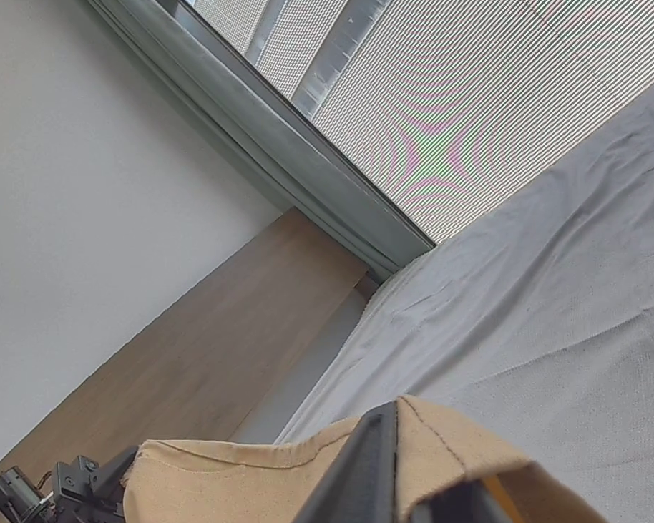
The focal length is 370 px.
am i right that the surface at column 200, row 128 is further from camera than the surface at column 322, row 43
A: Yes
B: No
A: Yes
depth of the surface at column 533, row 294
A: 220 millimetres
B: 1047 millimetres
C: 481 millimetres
C: 481 millimetres
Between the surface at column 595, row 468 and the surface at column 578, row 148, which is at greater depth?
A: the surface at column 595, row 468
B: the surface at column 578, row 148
B: the surface at column 578, row 148
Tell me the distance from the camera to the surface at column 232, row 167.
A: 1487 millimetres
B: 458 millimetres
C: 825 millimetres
A: 1487 millimetres
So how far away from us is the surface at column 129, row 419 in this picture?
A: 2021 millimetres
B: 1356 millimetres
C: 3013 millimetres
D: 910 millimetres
D: 910 millimetres
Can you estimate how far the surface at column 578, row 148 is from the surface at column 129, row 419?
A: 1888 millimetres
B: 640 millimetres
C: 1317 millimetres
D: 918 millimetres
C: 1317 millimetres
